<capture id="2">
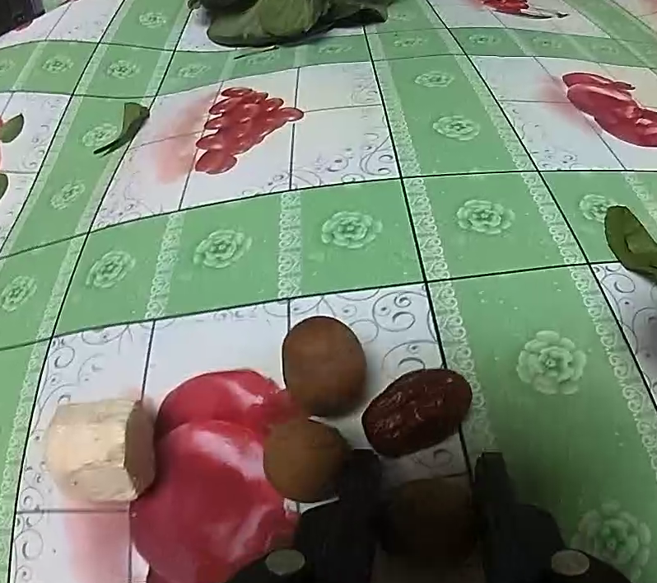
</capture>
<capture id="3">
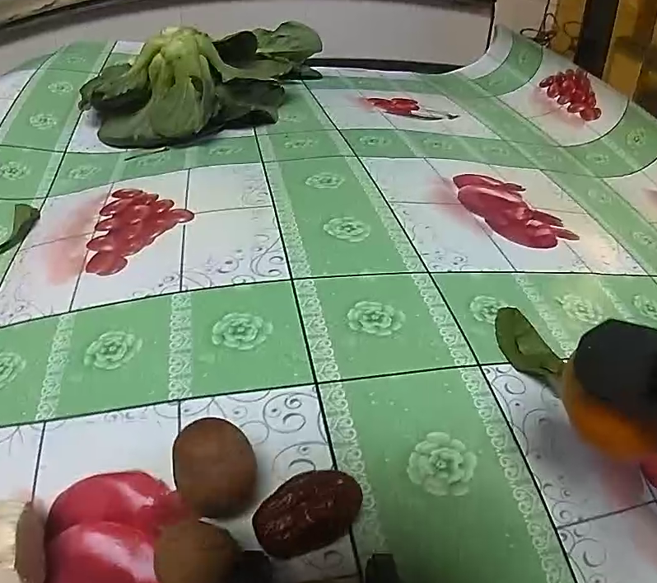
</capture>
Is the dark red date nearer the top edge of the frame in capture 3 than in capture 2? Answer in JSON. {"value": "no"}
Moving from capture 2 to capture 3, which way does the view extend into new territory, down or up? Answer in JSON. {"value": "up"}
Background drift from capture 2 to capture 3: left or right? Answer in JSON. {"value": "left"}
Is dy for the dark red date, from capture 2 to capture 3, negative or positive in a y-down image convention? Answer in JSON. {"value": "positive"}
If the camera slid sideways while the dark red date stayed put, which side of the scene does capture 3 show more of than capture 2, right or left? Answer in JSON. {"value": "right"}
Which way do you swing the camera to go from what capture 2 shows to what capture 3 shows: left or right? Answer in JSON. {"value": "right"}
